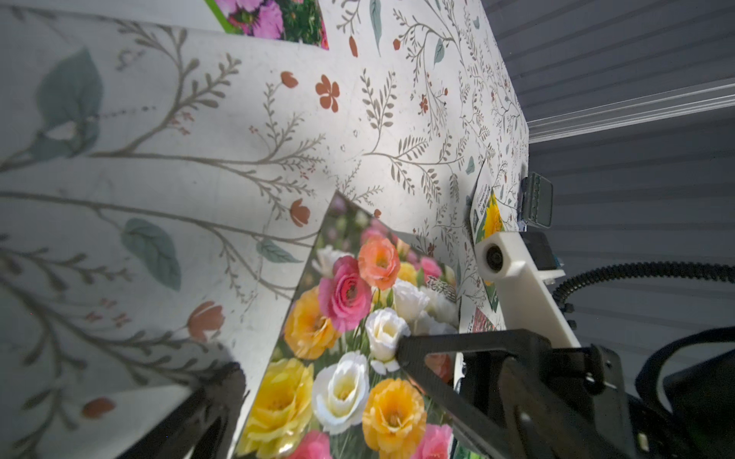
Depth of pixel (387, 420) from the viewer? Use cm. Answer in JSON. -> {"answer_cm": 13.5}
Depth of pixel (421, 200) from the viewer? Use cm. Answer in JSON. -> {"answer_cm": 20.8}
Depth of pixel (138, 160) from the viewer? Use cm. Answer in JSON. -> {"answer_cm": 7.5}
Depth of pixel (370, 419) from the viewer? Use cm. Answer in JSON. -> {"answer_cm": 13.4}
Depth of pixel (368, 191) from the viewer? Use cm. Answer in JSON. -> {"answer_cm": 15.7}
Depth of pixel (430, 182) from the viewer? Use cm. Answer in JSON. -> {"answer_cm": 22.0}
